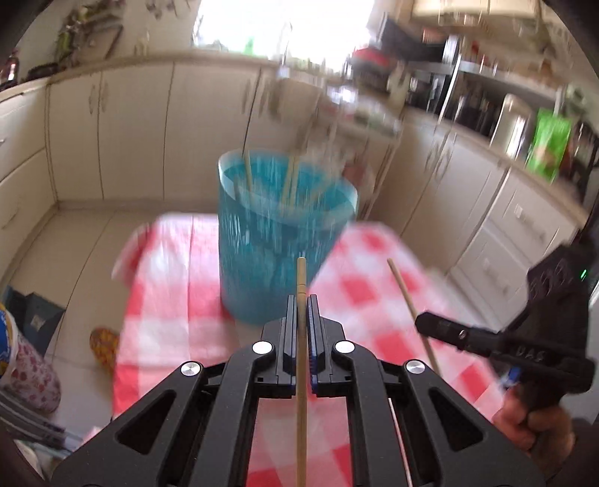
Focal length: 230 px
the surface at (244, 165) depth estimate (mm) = 223
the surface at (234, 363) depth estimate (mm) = 69
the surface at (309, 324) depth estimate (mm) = 95
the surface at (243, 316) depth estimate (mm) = 246
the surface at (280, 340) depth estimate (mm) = 84
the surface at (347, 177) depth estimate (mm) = 1058
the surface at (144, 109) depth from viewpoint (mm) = 693
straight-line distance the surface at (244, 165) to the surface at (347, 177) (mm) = 916
